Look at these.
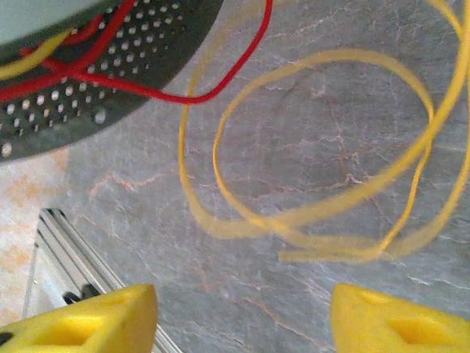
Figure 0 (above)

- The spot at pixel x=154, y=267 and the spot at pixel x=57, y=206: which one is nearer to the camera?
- The spot at pixel x=154, y=267.
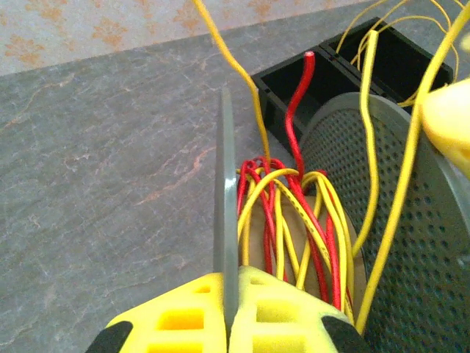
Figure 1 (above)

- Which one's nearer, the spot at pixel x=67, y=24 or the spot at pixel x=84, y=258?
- The spot at pixel x=84, y=258.
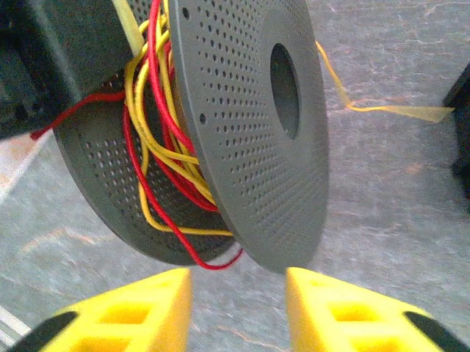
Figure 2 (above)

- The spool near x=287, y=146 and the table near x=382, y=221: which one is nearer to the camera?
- The spool.
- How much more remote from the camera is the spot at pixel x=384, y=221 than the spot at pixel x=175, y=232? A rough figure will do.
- About 7 inches.
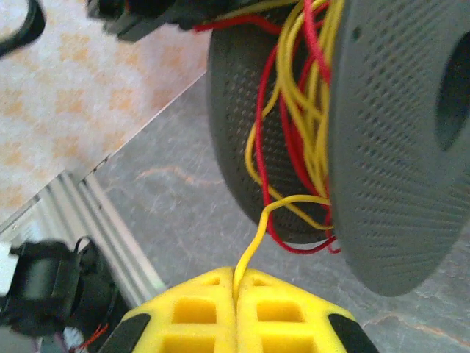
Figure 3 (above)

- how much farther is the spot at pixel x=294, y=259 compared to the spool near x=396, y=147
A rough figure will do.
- About 9 inches.
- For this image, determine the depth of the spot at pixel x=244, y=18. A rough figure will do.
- About 4 inches.
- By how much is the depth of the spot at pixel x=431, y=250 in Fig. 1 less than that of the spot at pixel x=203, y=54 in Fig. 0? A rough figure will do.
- 9 inches.
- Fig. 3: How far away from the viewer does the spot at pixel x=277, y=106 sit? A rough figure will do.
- About 6 inches.
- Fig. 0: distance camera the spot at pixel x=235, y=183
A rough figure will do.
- About 11 inches.
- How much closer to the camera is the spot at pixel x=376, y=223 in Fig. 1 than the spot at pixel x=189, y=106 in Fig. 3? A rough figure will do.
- 17 inches.
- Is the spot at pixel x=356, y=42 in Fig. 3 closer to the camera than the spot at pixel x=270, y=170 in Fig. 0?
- Yes.
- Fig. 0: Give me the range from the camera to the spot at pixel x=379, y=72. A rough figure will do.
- About 8 inches.
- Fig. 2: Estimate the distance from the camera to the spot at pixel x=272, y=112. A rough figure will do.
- About 5 inches.
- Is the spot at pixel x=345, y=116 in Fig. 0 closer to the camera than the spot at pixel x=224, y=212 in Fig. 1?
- No.
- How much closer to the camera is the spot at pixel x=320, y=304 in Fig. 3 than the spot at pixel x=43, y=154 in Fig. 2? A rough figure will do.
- 16 inches.
